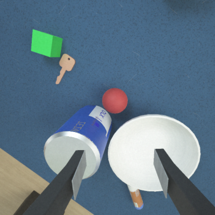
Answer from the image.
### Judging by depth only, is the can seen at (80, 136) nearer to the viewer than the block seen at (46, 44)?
yes

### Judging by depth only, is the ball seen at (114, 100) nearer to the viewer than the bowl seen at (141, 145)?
yes

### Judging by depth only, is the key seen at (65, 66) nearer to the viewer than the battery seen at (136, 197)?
yes

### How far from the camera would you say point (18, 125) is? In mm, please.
321 mm

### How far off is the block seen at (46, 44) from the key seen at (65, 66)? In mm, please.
44 mm

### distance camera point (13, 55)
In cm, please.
27.0 cm

